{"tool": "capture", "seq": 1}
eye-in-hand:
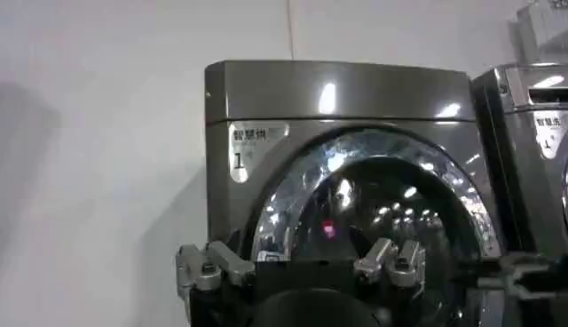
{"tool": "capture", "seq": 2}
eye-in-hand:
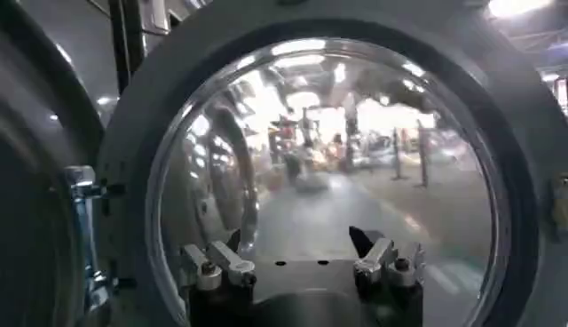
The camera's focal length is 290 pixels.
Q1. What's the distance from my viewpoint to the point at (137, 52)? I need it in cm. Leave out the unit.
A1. 55.4

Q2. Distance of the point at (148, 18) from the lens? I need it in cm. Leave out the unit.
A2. 56.8

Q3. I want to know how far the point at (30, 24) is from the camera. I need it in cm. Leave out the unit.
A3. 29.8

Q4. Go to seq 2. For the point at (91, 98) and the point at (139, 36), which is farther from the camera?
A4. point at (139, 36)

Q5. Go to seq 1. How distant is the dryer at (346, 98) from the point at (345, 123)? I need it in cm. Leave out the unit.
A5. 6.0

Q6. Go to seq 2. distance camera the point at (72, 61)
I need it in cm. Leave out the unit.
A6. 34.9

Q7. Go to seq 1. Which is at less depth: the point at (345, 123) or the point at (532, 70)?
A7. point at (345, 123)

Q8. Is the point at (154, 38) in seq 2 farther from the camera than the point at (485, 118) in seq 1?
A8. nope

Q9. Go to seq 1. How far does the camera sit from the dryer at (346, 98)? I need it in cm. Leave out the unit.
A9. 62.6

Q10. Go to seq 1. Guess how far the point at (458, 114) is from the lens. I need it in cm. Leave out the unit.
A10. 70.1

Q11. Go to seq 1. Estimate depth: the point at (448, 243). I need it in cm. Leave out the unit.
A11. 64.2

